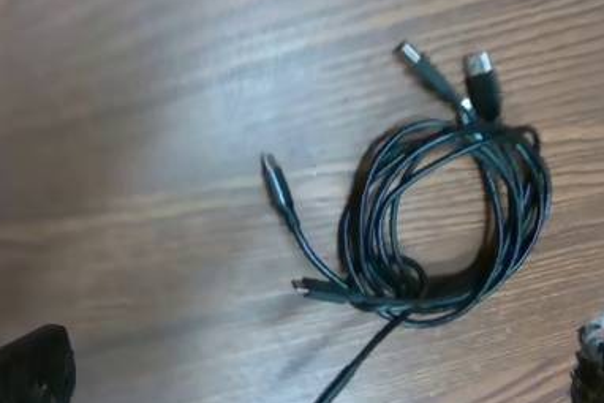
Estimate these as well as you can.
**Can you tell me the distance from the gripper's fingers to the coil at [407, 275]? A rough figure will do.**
approximately 0.23 m

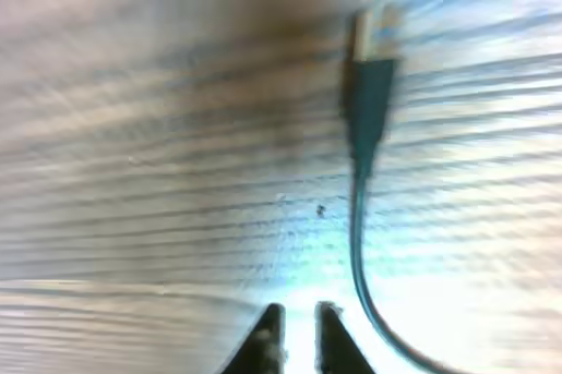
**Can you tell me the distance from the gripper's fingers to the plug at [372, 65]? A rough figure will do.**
approximately 0.08 m

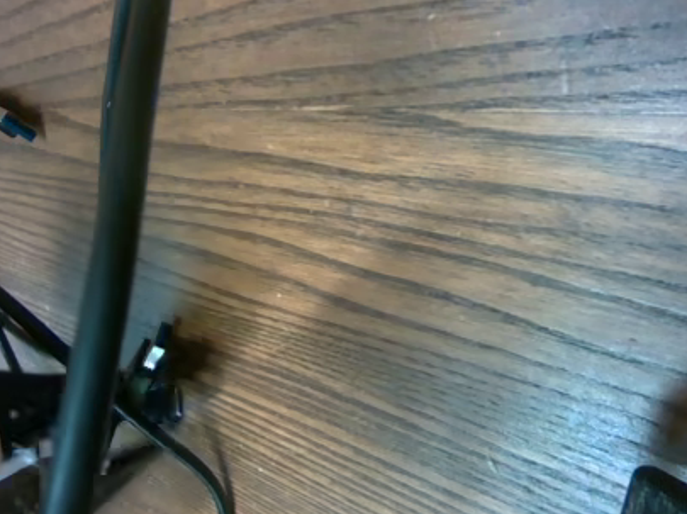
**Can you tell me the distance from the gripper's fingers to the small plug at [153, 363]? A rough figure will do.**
approximately 0.11 m

